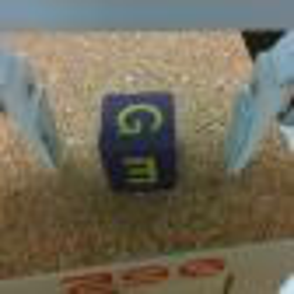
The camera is 16.3 centimetres above the work surface.
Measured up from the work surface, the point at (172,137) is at 3.6 centimetres.
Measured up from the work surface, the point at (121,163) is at 2.6 centimetres.
